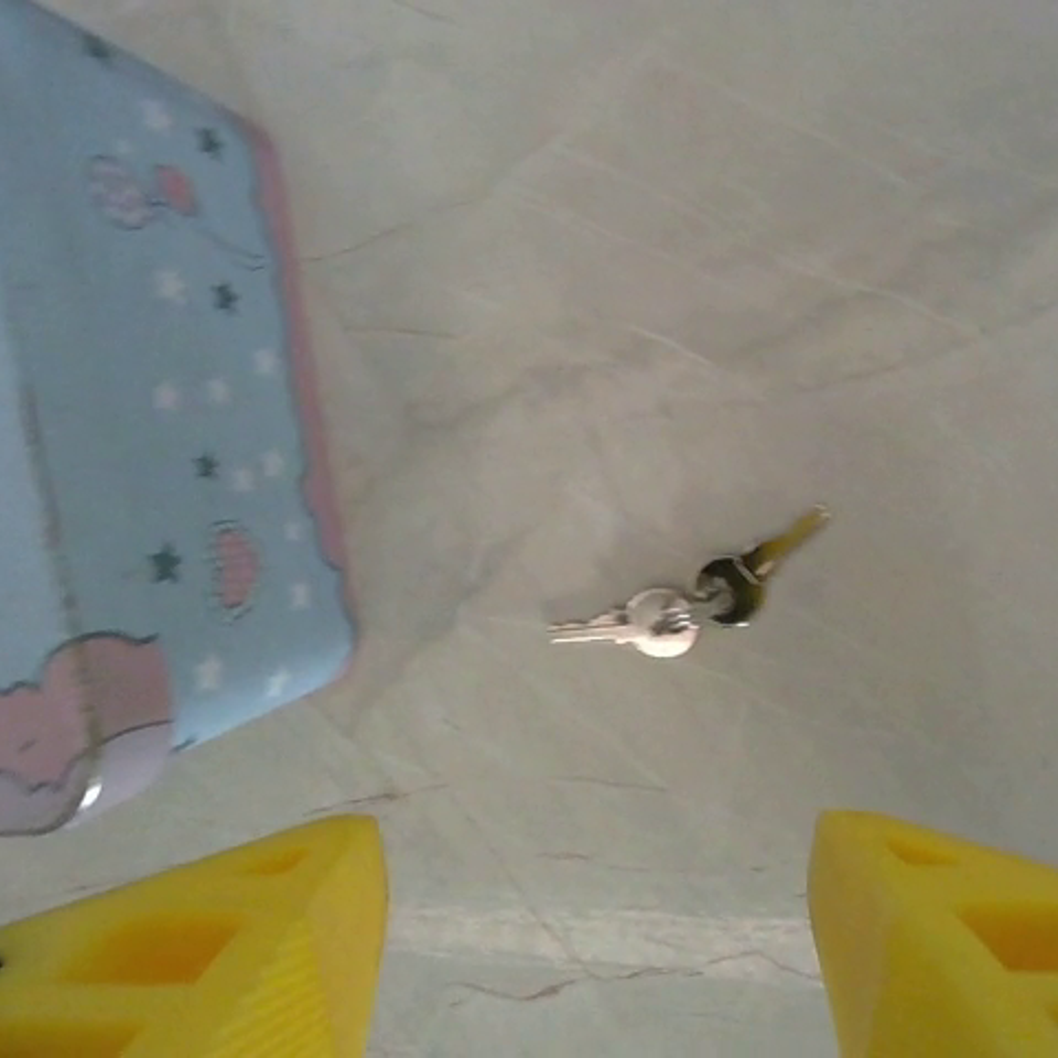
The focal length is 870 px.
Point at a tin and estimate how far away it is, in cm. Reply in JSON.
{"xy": [82, 441], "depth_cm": 12.2}
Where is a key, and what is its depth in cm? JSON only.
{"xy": [635, 624], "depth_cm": 17.1}
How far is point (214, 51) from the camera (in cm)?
18.4
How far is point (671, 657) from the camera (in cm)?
17.0
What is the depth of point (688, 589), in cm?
16.8
